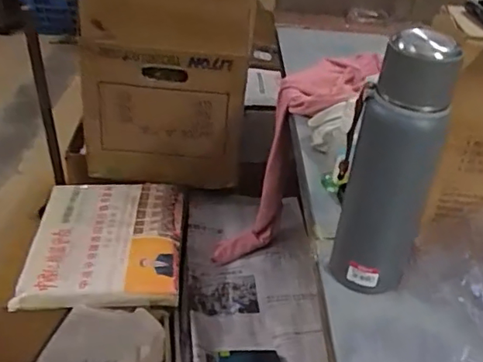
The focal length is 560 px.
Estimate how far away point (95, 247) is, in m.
1.09
